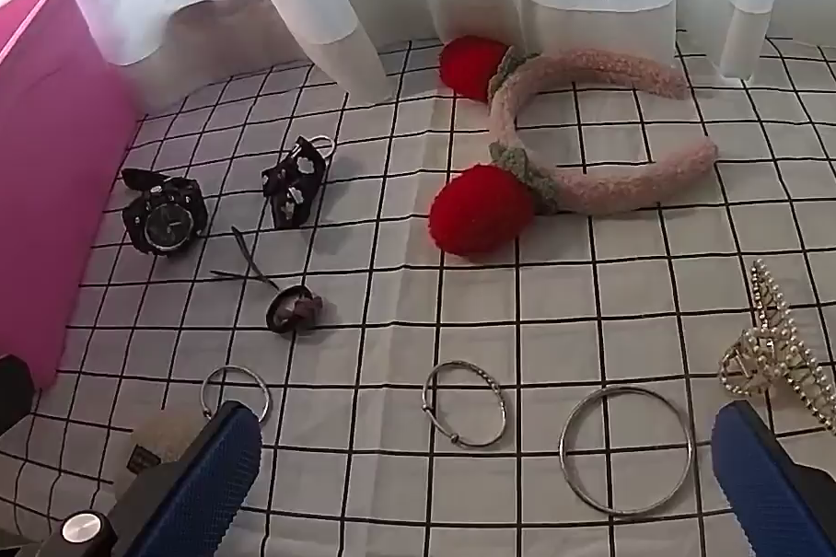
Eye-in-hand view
Operator: where is the pink tub seen at (0, 220) relative to the pom-pom seen at (485, 203) in camera left/right, up/down, forward/back terms?
A) right by 13.6 inches, down by 0.2 inches, back by 1.9 inches B) left by 13.6 inches, down by 0.2 inches, back by 1.9 inches
Robot: B
Operator: is the pom-pom less than 3.6 inches across
A) Yes B) No
Robot: A
